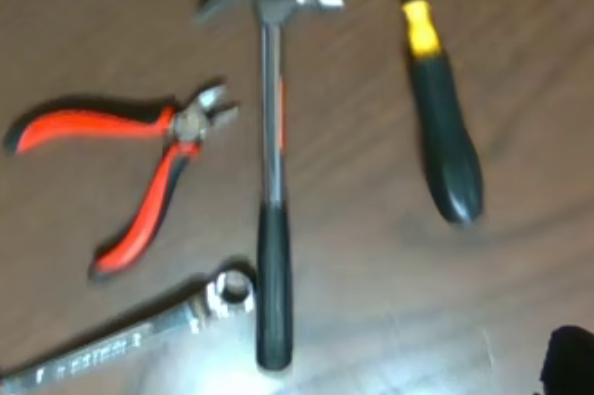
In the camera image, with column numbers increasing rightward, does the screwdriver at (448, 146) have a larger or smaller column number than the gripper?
larger
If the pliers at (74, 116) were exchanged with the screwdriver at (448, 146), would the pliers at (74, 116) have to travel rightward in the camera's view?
yes
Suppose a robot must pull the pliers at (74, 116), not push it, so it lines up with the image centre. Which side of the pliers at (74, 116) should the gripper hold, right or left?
right
